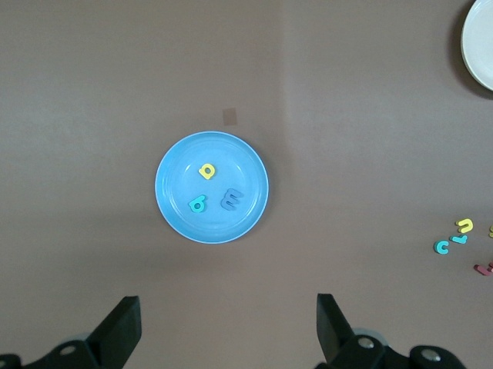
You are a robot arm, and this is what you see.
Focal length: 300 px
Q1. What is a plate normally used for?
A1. It is normally used for serving or holding food.

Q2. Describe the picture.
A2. A blue plate holding a few colorful letters sits on a plain brownish-grey surface, with more letters and part of a white round object at the right and black gripper parts at the bottom.

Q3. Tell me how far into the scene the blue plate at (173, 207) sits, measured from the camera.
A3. 21.2 inches

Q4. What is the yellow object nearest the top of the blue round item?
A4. It is a small yellow letter that looks like a D.

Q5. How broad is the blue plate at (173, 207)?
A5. 7.9 inches

